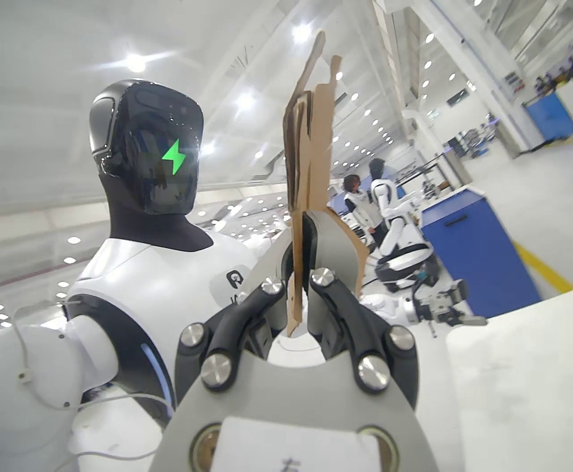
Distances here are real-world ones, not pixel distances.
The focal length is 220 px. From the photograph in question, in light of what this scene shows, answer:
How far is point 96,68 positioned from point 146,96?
3432 millimetres

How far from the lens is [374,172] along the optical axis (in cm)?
252.0

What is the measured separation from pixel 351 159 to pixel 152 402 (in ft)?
24.409

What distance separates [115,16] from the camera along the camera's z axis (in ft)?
6.799

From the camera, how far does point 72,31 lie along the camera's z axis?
1944 millimetres

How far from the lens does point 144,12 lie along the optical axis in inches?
87.43

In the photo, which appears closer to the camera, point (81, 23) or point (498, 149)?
point (81, 23)

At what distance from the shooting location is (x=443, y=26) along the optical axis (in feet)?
12.677

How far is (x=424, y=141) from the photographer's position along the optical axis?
6304 mm

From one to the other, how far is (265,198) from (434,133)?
5394 millimetres

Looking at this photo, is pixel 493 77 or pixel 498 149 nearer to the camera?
pixel 493 77

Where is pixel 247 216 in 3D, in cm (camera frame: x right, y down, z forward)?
(-131.6, -23.3, 681.2)

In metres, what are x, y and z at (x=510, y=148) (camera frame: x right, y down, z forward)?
(5.439, -1.843, 4.975)

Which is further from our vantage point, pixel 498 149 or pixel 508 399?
pixel 498 149

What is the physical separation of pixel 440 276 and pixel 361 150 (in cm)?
568.2

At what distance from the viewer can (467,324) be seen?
0.469 meters

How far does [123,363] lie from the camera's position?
0.254 metres
